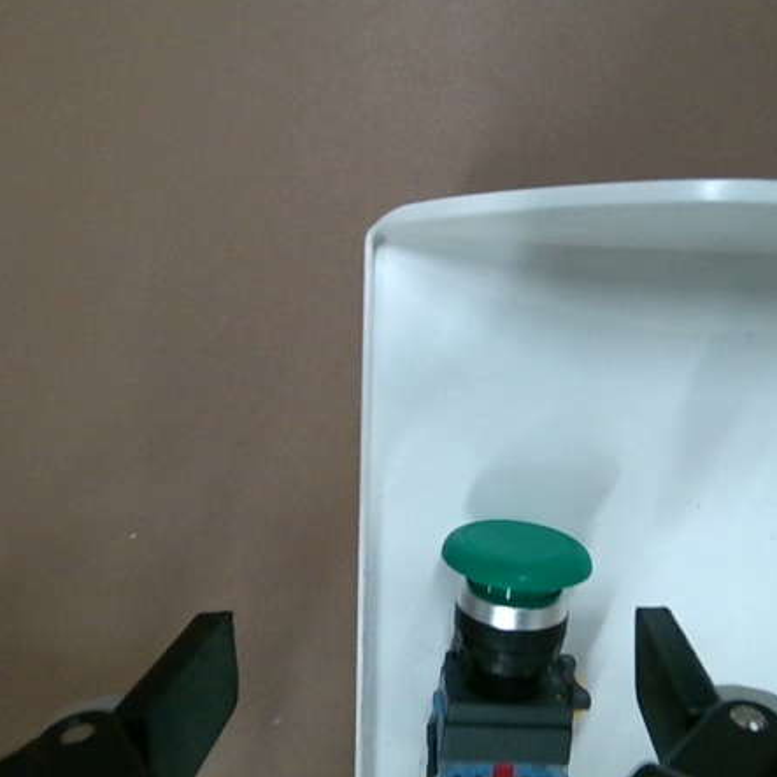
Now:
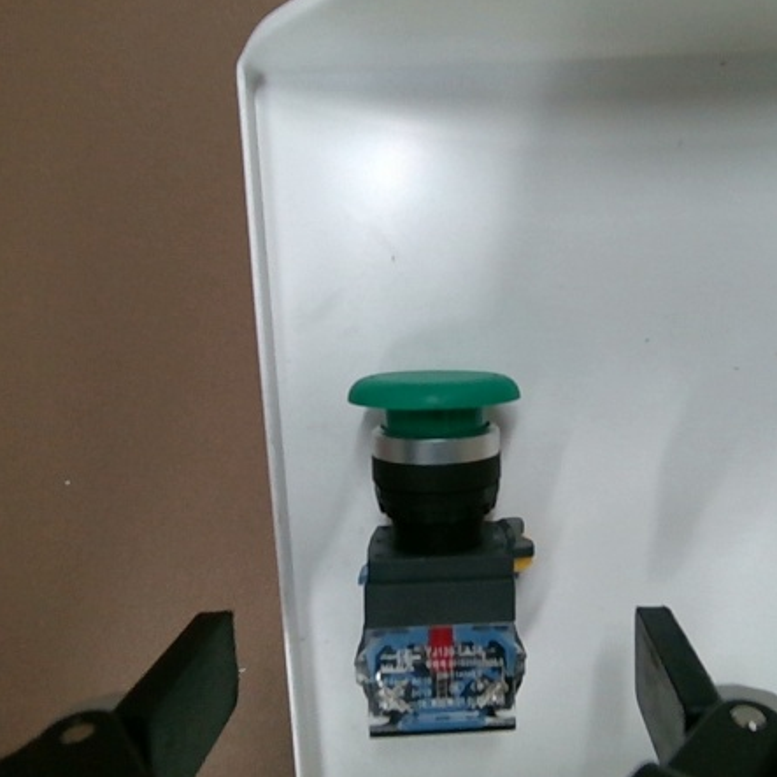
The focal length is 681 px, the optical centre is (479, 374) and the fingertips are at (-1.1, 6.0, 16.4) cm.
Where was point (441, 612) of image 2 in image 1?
[505, 752]
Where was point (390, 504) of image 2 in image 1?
[469, 652]
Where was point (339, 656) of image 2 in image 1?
[400, 755]
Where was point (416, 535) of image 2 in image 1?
[488, 681]
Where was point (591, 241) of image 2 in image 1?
[659, 413]
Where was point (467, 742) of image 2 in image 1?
out of view
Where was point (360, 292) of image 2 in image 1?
[451, 440]
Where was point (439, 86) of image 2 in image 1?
[539, 262]
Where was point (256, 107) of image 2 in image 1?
[376, 266]
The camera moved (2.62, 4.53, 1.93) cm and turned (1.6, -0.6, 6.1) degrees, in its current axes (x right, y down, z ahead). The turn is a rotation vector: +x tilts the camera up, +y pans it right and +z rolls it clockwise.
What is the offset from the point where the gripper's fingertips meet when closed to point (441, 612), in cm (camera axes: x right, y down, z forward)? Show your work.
In image 1: (505, 752)
Lens distortion: small
Without the rotation = (505, 752) rotated by (-1.6, 0.6, -6.1) degrees = (554, 772)
Parallax in y = 772 - 612 = 160 px
Pixels from centre = 772 - 374 = 398 px
Depth = (focal length · move down - pixels from centre · move ahead) / parallax = (681 · 4.53 - 398 · 1.93) / 160 = (3084.93 - 768.14) / 160 = 2316.79 / 160 = 14.5 cm
Right of the camera = (x - centre x) · depth / focal length = (441 - 479) · 14.5 / 681 = -0.8 cm
Down from the camera = (y - centre y) · depth / focal length = (612 - 374) · 14.5 / 681 = 5.1 cm
From the fingertips = (right, down, depth) - fingertips = (-0.8, 5.1, 14.5) - (-1.1, 6.0, 16.4) = (0.3, -0.9, -1.9) cm
Is that point where the fingertips would close? maybe
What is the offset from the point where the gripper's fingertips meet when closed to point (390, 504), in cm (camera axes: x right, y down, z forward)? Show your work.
In image 1: (469, 652)
Lens distortion: small
Without the rotation = (469, 652) rotated by (-1.6, 0.6, -6.1) degrees = (507, 674)
Parallax in y = 674 - 504 = 170 px
Pixels from centre = 674 - 374 = 300 px
Depth = (focal length · move down - pixels from centre · move ahead) / parallax = (681 · 4.53 - 300 · 1.93) / 170 = (3084.93 - 579) / 170 = 2505.93 / 170 = 14.7 cm
Right of the camera = (x - centre x) · depth / focal length = (390 - 479) · 14.7 / 681 = -1.9 cm
Down from the camera = (y - centre y) · depth / focal length = (504 - 374) · 14.7 / 681 = 2.8 cm
From the fingertips = (right, down, depth) - fingertips = (-1.9, 2.8, 14.7) - (-1.1, 6.0, 16.4) = (-0.8, -3.2, -1.7) cm
Is that point where the fingertips would close? no
